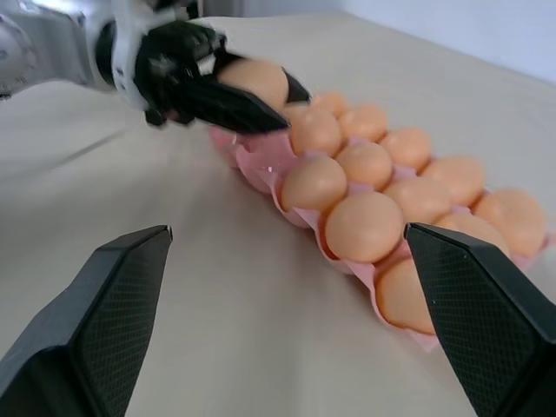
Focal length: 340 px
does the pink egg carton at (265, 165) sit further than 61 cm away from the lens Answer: no
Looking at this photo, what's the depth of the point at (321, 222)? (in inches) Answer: Estimated at 8.3 in.
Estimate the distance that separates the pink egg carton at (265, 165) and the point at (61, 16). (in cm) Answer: Approximately 15.5 cm.
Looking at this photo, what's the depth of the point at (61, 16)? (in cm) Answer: Somewhere near 20.4 cm.
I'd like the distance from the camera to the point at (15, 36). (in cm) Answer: 20.5 cm or so.
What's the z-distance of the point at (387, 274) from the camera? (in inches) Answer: About 7.1 in.
